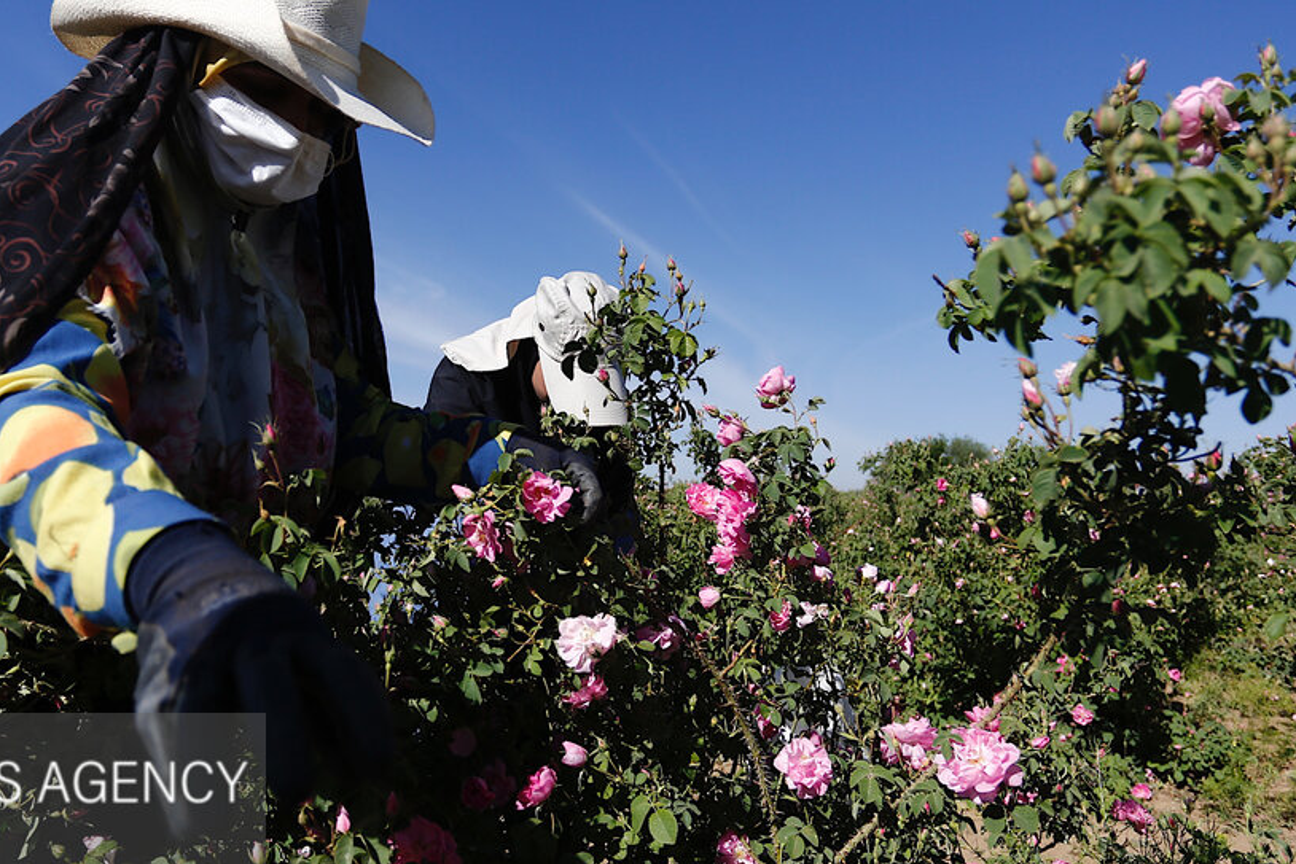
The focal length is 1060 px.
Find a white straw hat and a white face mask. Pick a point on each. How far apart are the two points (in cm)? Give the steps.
White straw hat: at (252, 8), depth ≈ 101.9 cm
White face mask: at (257, 148), depth ≈ 103.9 cm
Difference across the image ≈ 13.0 cm
Depth difference = 103.9 - 101.9 = 2.0 cm
Total distance = √(difference across the image² + depth difference²) = √(13.0² + 2.0²) = 13.2 cm
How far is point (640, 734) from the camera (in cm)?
122.7
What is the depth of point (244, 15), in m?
1.014
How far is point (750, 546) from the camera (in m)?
1.347
